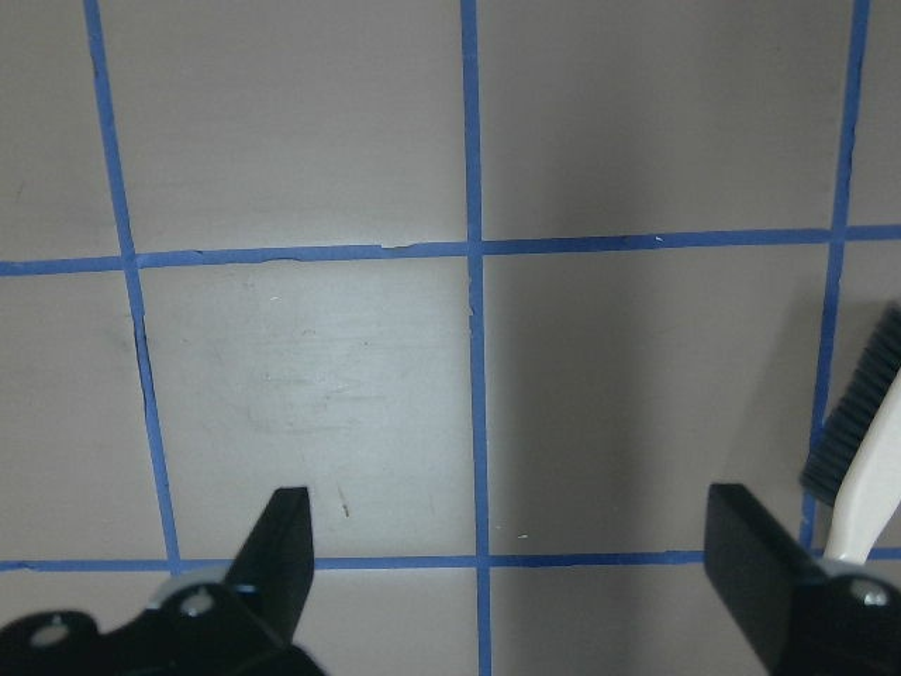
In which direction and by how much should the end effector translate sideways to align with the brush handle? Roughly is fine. right by 241 mm
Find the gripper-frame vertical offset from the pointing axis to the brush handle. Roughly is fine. down by 117 mm
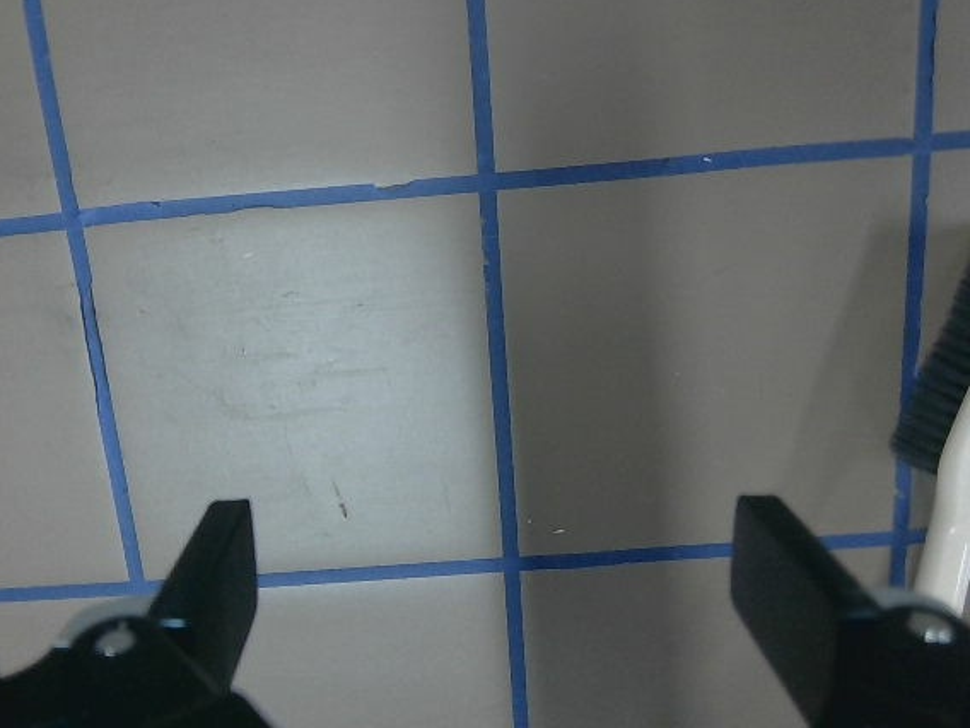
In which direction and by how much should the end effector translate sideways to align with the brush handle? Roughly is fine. right by 255 mm
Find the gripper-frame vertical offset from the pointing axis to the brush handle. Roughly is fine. down by 146 mm
